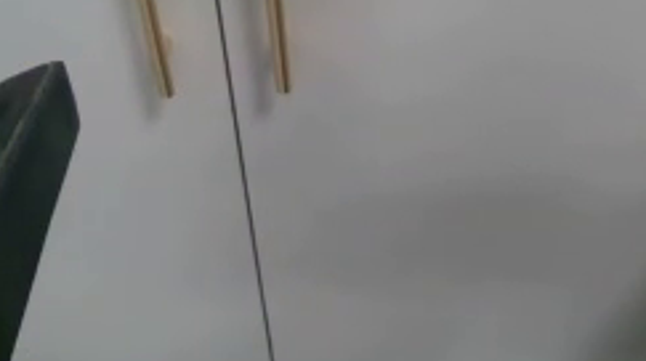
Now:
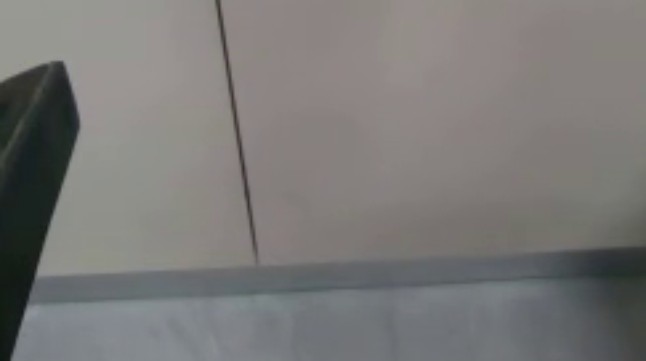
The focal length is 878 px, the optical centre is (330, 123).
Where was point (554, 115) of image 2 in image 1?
[523, 284]
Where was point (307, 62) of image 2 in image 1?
[320, 253]
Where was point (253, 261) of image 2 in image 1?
out of view
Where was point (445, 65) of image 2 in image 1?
[432, 252]
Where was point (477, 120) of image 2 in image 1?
[459, 288]
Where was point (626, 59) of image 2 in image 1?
[580, 246]
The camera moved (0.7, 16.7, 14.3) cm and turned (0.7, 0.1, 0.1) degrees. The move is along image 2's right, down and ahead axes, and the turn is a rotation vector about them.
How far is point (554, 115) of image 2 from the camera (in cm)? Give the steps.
Same point in image 1: (523, 284)
Lens distortion: small
Corrected for the turn = (523, 284) rotated by (-0.7, -0.1, -0.1) degrees = (522, 295)
Disparity in y = 295 - 115 = 180 px
Pixels from centre = 295 - 123 = 172 px
Depth = (focal length · move down - pixels from centre · move ahead) / disparity = (878 · 16.7 - 172 · 14.3) / 180 = (14662.6 - 2459.6) / 180 = 12203 / 180 = 67.8 cm
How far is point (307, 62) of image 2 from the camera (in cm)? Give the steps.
Same point in image 1: (320, 253)
Lens distortion: small
Corrected for the turn = (320, 253) rotated by (-0.7, -0.1, -0.1) degrees = (319, 264)
Disparity in y = 264 - 62 = 202 px
Pixels from centre = 264 - 123 = 141 px
Depth = (focal length · move down - pixels from centre · move ahead) / disparity = (878 · 16.7 - 141 · 14.3) / 202 = (14662.6 - 2016.3) / 202 = 12646.3 / 202 = 62.6 cm
